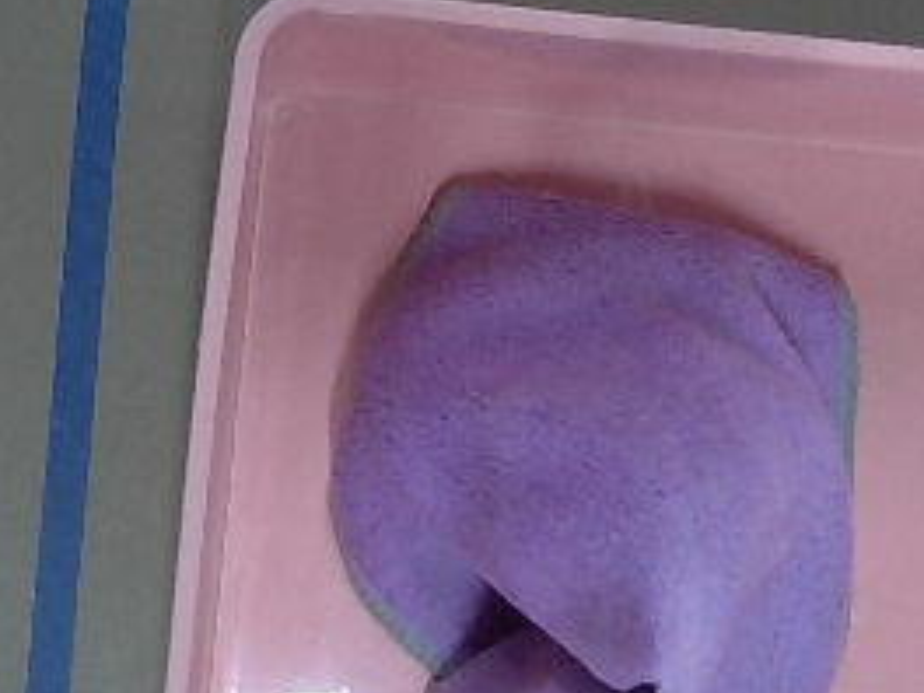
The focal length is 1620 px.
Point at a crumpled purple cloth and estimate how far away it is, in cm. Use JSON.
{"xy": [603, 523], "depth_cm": 30.2}
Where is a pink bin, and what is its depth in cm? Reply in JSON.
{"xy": [271, 383], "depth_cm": 38.1}
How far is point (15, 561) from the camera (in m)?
0.381
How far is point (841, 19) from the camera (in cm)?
39.4
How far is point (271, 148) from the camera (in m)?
0.380
